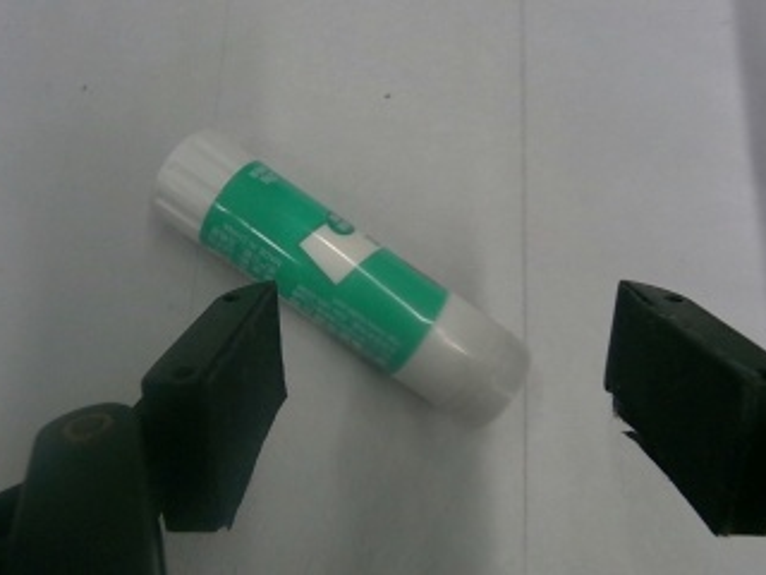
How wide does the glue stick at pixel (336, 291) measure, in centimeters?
about 2.4 cm
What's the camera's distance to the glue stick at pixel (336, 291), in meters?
about 0.119 m
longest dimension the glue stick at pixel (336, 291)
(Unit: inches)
about 3.8 in
